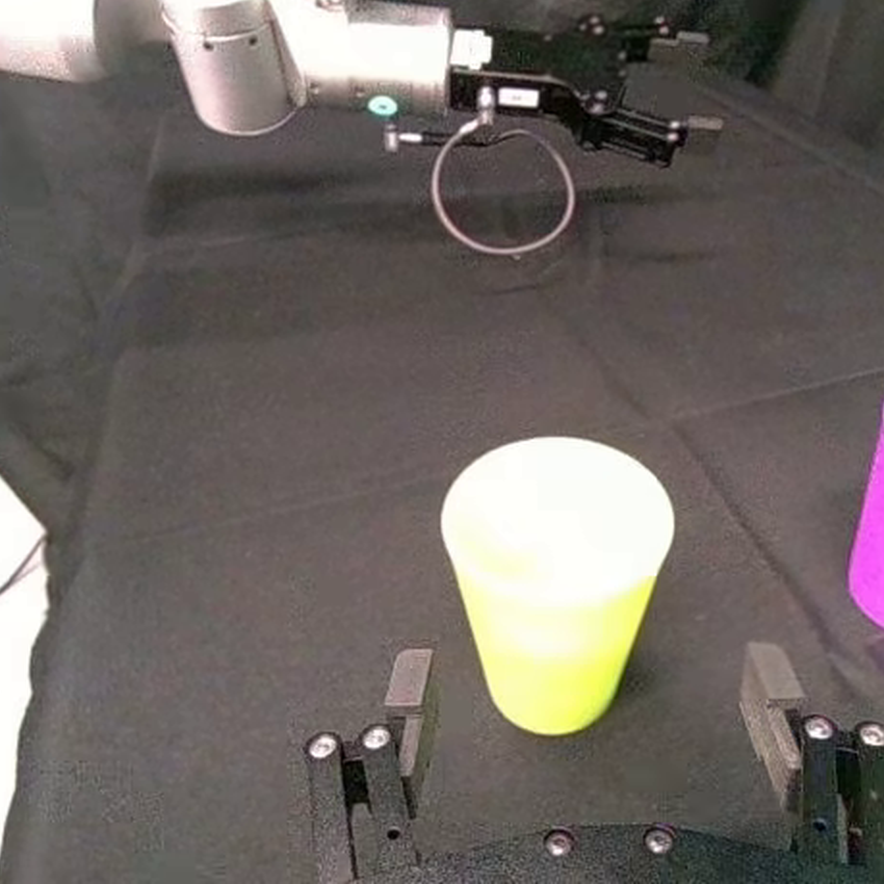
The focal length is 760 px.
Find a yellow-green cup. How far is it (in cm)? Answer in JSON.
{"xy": [557, 526], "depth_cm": 24.0}
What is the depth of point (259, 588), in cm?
29.0
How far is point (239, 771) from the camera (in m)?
0.23
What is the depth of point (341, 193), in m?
0.57
